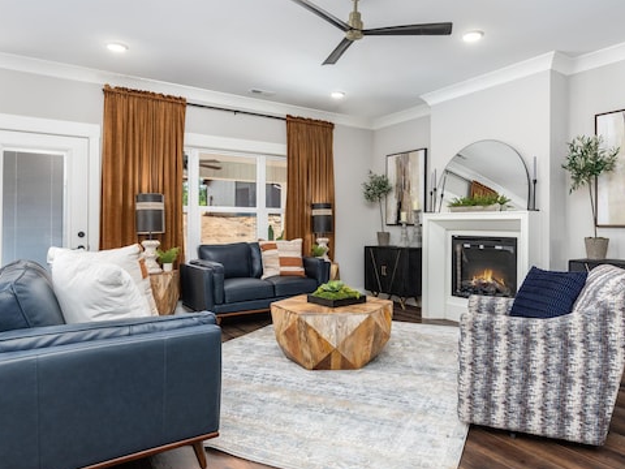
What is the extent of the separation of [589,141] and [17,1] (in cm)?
471

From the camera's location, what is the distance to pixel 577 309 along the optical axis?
218 cm

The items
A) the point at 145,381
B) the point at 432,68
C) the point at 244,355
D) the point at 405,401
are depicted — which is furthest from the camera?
the point at 432,68

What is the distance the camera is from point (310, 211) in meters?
6.15

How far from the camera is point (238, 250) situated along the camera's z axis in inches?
217

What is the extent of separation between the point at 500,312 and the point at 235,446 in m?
1.69

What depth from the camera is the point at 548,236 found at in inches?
161

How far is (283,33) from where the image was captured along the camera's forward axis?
374cm

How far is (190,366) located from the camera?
6.20 feet

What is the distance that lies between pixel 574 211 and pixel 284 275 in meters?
3.17

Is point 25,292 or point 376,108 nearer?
point 25,292

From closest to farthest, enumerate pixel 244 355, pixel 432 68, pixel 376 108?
pixel 244 355
pixel 432 68
pixel 376 108

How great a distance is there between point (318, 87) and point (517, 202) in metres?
2.53

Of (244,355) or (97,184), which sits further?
(97,184)

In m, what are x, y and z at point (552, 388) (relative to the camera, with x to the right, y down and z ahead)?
(1.17, 0.75, 2.13)

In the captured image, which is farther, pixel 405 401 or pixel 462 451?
pixel 405 401

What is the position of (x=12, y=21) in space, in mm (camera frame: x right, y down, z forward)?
(-2342, -1674, 3712)

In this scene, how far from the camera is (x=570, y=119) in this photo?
4.19 metres

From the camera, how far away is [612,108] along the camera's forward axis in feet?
12.6

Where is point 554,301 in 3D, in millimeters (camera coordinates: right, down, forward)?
(1280, 355, 2304)

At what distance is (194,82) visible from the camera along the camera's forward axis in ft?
16.9

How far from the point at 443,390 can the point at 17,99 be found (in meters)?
4.63

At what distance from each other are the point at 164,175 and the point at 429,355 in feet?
11.3
